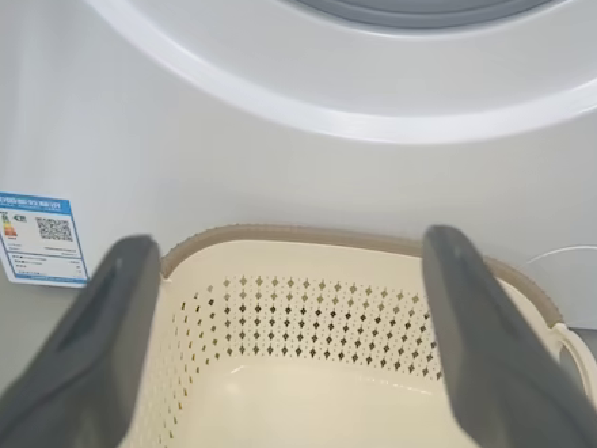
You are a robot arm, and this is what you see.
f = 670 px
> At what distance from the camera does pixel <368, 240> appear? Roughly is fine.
Around 0.49m
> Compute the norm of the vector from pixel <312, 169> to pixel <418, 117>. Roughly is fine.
Around 0.08m
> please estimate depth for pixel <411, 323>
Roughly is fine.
Around 0.54m
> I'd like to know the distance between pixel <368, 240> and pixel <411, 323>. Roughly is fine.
Around 0.09m
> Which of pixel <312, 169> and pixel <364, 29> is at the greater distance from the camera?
Pixel <312, 169>
